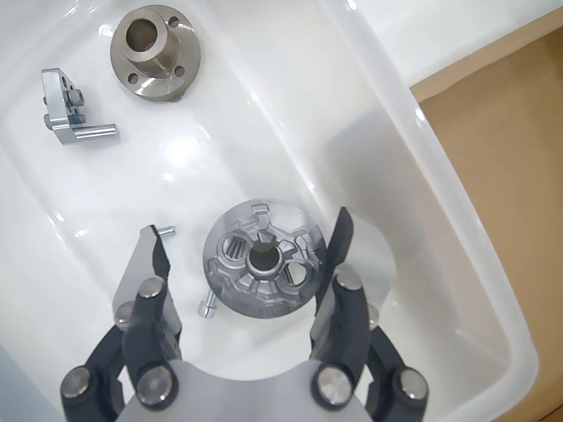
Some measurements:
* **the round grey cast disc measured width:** 6 centimeters
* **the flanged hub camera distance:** 14 centimeters
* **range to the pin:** 15 centimeters
